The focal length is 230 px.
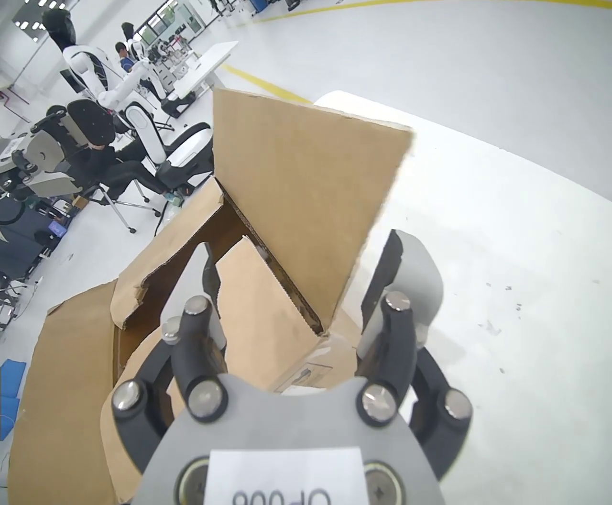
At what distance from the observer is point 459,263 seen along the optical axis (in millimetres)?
268

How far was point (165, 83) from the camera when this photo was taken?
3521 mm

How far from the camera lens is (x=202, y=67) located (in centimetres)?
173.2

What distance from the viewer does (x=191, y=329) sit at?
8.0 centimetres

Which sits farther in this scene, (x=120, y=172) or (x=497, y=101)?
(x=120, y=172)

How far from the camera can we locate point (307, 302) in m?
0.167

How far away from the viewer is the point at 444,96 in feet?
3.948

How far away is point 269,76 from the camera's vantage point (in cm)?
254.8

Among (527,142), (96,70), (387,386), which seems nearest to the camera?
(387,386)

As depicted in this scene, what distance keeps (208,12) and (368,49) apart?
5.321 metres

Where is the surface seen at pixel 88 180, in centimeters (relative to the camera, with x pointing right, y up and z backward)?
(-178.2, 56.0, -186.3)

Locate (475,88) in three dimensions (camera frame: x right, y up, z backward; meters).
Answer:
(0.941, 0.837, -1.123)

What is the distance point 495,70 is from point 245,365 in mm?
1772

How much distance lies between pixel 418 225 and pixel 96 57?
225.9cm

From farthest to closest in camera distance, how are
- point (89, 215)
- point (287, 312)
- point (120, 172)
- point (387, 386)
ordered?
1. point (89, 215)
2. point (120, 172)
3. point (287, 312)
4. point (387, 386)

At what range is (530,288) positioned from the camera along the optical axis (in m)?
0.220

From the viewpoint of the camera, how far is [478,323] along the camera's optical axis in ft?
0.759

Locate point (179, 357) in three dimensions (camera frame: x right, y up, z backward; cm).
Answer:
(-3.6, -3.4, -6.8)

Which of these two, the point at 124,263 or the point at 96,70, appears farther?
the point at 124,263

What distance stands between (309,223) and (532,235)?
10.69 inches

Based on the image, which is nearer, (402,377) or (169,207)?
(402,377)

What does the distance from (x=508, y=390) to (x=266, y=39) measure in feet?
15.090

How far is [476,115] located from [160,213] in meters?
2.523
